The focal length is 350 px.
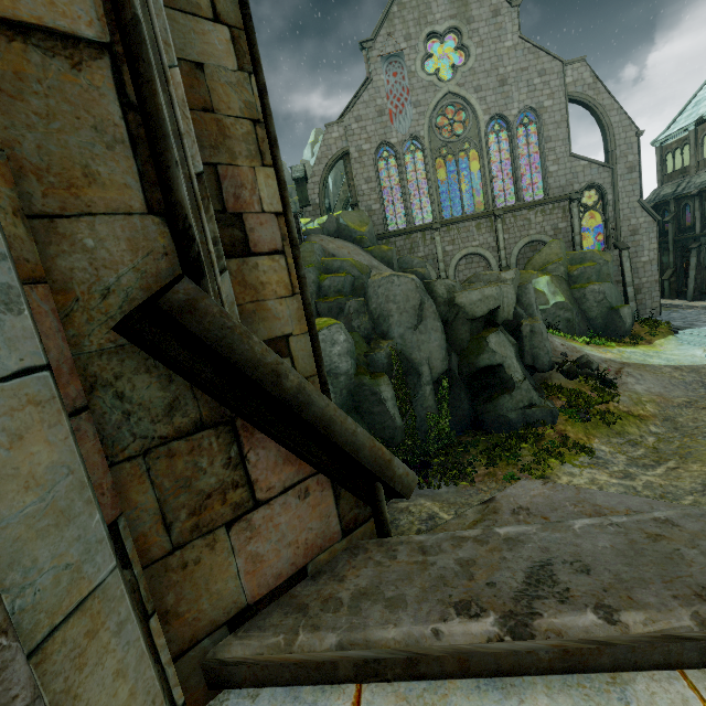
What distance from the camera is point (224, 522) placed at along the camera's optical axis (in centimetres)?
164

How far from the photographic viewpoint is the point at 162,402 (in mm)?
1477

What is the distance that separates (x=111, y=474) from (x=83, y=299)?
0.68 meters

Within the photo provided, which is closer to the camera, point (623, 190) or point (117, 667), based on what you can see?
point (117, 667)

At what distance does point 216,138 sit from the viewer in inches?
136

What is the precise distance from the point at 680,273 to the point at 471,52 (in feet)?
86.3

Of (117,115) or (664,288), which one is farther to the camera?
(664,288)

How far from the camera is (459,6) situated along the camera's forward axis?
26219 millimetres

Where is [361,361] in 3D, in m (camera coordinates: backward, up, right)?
(-15.01, -0.35, 0.35)

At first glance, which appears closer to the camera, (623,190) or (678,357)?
(678,357)

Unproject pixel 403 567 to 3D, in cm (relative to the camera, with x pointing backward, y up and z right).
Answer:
(-187, -113, 27)

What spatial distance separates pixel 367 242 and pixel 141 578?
26.6 metres

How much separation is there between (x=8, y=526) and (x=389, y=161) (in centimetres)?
4465

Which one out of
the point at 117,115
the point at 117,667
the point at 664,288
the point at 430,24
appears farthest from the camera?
the point at 664,288

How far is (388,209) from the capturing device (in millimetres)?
63062

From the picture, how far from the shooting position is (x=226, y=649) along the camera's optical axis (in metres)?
1.60

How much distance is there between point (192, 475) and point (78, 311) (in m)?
0.80

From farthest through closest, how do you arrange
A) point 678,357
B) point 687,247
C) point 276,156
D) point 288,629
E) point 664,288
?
point 664,288 → point 687,247 → point 678,357 → point 276,156 → point 288,629

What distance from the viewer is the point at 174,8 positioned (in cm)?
320

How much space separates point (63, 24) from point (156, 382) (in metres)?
1.33

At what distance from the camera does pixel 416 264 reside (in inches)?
1104

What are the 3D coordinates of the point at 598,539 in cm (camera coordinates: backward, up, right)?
(-180, -95, 125)

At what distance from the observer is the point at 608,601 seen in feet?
4.86
